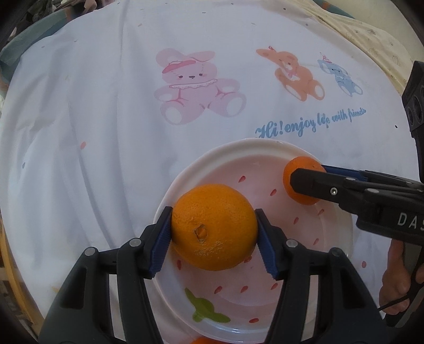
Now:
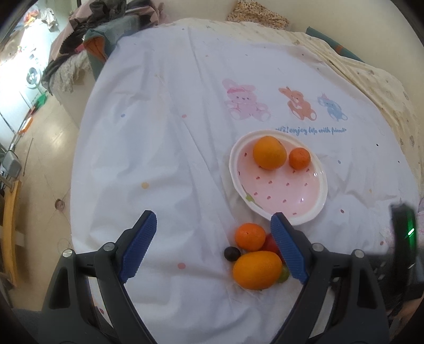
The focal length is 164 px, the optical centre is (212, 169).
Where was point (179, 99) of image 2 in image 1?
[81, 111]
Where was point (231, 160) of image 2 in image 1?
hidden
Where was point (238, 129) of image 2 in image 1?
[177, 148]
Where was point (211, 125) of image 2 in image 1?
[124, 152]
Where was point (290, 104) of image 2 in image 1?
[279, 74]
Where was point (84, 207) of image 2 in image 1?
out of view
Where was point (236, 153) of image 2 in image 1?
hidden
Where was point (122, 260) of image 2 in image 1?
on the gripper
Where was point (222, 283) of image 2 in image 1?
out of view
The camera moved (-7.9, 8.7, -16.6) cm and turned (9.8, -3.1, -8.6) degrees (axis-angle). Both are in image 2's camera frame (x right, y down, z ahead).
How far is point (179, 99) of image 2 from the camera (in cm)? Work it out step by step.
In image 1: (81, 111)
Lens distortion: too large to triangulate
Depth ≈ 34.3 cm
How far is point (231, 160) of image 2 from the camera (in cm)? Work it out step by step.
In image 1: hidden, so can't triangulate
Depth ≈ 27.0 cm
